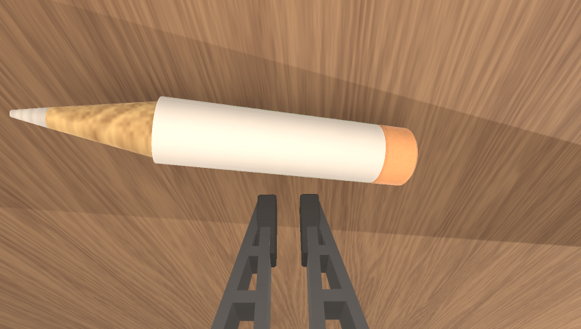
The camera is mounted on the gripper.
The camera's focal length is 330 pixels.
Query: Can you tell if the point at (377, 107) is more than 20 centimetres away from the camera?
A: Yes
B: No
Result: B
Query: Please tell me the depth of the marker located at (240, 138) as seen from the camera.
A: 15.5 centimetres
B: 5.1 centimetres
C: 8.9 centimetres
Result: C
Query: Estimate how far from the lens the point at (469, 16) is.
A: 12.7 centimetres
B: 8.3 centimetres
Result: B
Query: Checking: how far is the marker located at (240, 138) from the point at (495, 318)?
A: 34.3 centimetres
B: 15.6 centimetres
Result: A
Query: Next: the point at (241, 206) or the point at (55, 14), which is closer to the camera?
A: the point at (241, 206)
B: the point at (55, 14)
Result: B
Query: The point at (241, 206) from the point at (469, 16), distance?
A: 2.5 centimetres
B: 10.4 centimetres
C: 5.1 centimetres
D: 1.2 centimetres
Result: B
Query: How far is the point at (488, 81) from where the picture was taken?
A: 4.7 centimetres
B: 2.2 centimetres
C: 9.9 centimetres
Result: C
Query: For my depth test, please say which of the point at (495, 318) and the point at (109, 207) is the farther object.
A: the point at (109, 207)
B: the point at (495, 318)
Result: B
